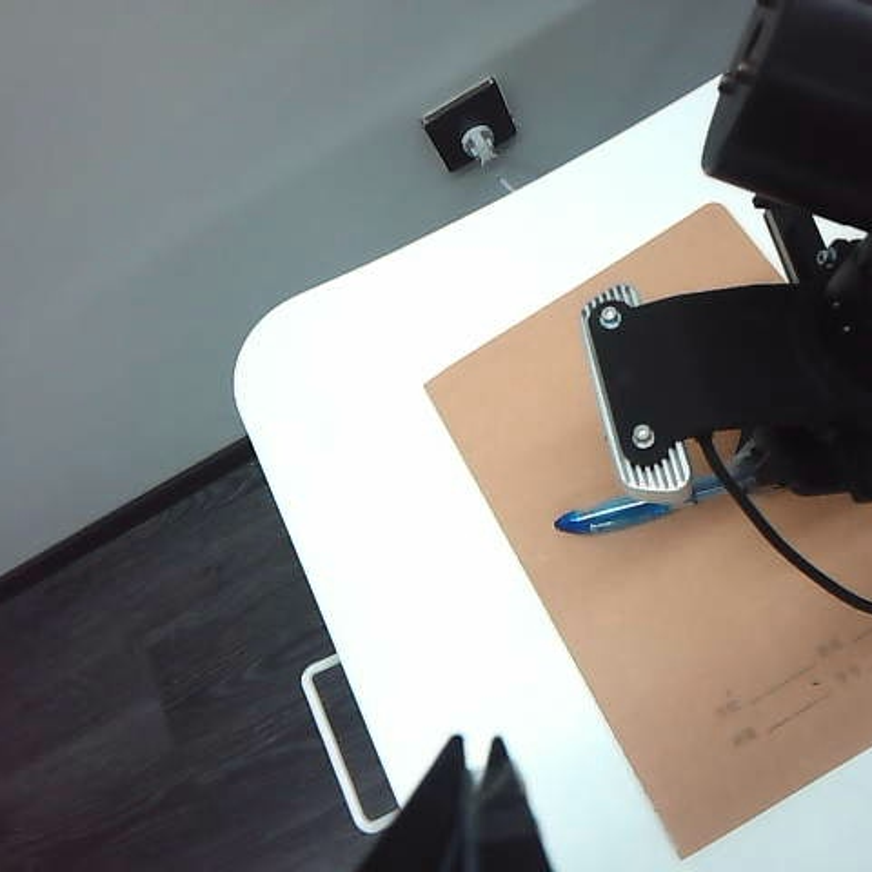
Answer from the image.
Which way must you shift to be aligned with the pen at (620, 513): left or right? Right
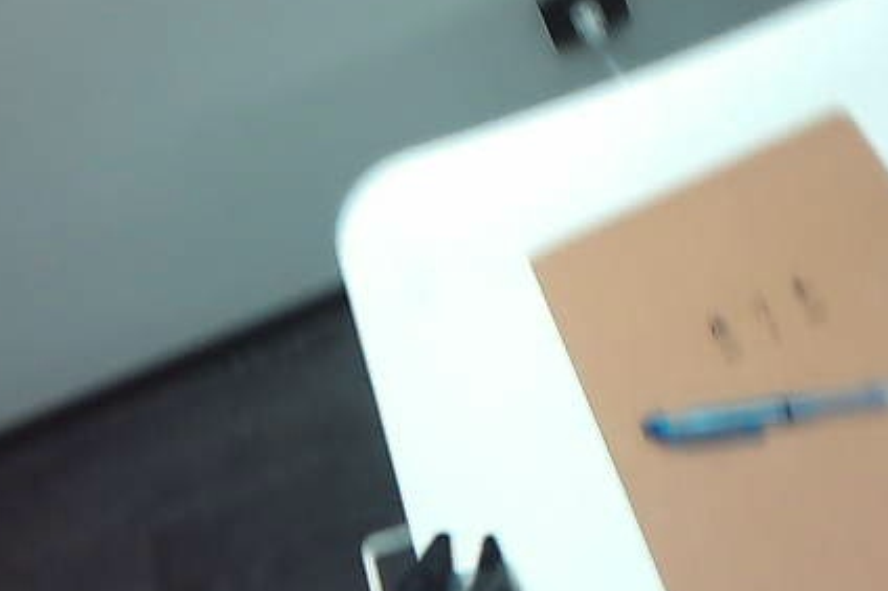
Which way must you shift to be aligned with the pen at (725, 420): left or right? Right
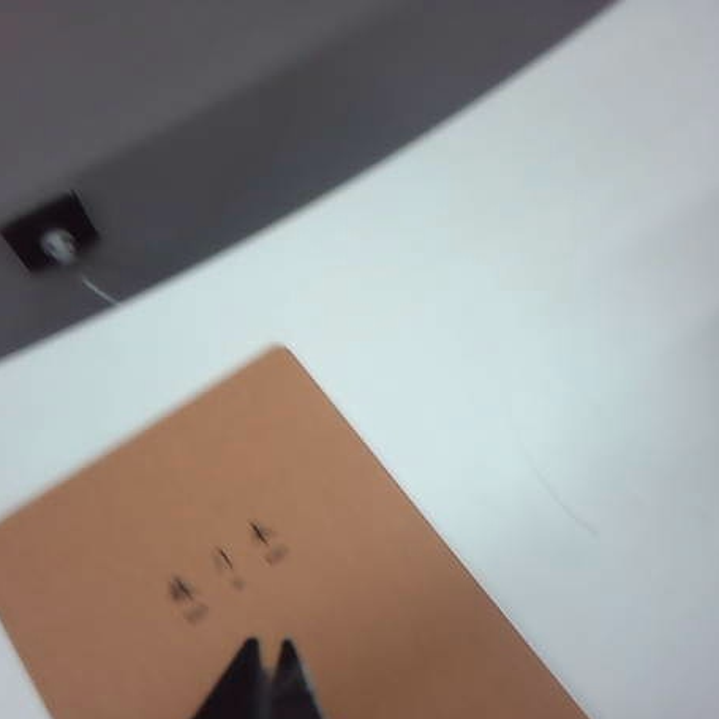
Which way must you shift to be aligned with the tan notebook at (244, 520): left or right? Left
